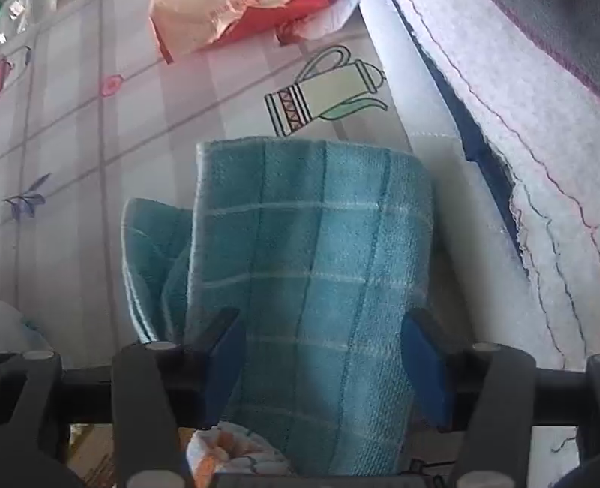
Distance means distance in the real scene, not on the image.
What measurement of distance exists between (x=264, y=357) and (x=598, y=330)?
0.414 feet

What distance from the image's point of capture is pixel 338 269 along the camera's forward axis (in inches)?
8.71

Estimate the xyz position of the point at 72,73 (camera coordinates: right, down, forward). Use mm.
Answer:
(-188, -136, 420)

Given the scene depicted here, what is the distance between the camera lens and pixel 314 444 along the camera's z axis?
0.670 feet

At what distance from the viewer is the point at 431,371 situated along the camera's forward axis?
0.106 m

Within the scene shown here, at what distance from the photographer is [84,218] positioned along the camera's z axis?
335 millimetres

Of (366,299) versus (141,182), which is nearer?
(366,299)

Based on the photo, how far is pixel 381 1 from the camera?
280mm

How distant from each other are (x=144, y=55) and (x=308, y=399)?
0.291 metres

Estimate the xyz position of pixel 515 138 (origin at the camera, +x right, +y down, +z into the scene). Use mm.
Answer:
(77, -37, 189)

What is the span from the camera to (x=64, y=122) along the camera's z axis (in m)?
0.390

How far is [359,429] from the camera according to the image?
0.651 feet

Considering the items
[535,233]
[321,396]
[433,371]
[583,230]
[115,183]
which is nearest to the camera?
[433,371]

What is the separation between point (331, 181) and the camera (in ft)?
0.761

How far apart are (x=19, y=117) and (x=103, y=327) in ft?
0.775

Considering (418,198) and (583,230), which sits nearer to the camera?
(583,230)

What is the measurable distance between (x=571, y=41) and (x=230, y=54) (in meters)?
0.234

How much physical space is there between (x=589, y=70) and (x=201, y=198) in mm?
156

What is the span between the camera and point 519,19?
182 millimetres

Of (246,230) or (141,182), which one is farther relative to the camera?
(141,182)

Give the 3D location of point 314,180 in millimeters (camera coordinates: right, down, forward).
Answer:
(6, -26, 234)

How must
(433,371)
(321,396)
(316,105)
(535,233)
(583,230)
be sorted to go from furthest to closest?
(316,105), (321,396), (535,233), (583,230), (433,371)

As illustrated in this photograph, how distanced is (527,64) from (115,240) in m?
0.240
